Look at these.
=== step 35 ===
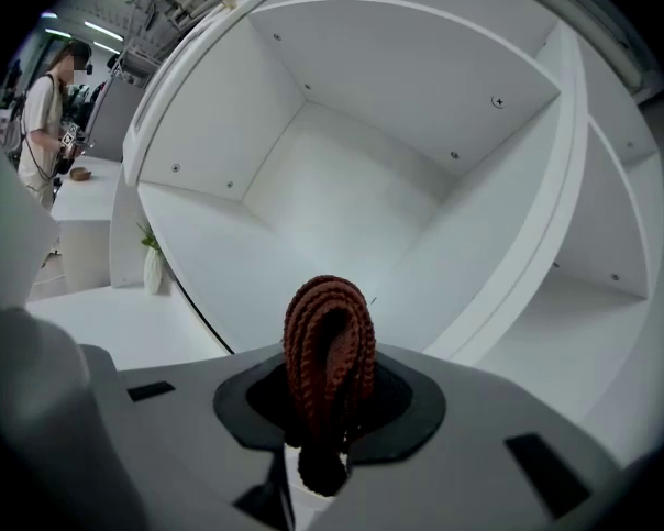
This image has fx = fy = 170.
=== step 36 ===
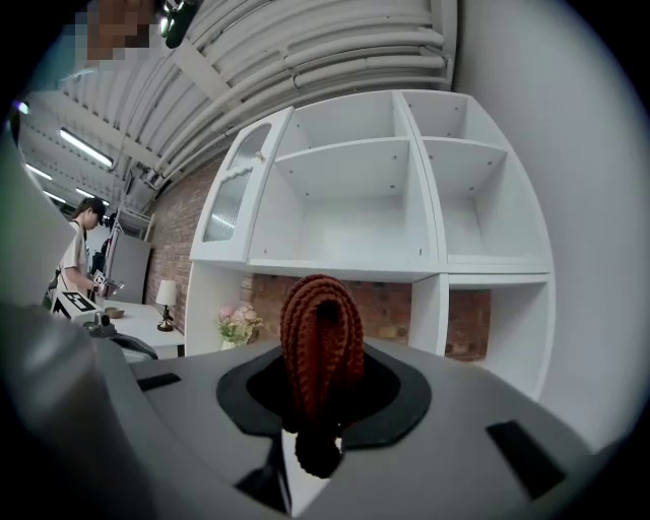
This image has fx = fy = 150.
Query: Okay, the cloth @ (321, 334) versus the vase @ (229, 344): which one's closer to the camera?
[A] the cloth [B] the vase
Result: A
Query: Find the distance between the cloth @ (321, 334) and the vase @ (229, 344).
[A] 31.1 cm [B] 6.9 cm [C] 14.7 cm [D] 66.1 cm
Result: D
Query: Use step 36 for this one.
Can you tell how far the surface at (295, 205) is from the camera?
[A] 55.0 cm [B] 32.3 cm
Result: A
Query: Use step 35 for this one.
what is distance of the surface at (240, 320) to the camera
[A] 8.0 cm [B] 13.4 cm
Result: B
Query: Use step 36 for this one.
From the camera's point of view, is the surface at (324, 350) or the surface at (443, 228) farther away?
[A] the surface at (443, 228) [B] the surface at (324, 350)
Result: A
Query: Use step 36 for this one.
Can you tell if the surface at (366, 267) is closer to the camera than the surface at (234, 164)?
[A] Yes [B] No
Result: A
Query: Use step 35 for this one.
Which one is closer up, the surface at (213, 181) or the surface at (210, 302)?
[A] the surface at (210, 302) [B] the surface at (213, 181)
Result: A
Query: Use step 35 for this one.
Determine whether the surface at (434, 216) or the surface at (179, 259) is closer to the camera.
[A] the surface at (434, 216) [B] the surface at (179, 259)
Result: B
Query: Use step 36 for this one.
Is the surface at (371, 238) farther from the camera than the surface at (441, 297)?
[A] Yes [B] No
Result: A
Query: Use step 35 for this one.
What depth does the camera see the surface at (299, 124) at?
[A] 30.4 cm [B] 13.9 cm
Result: A
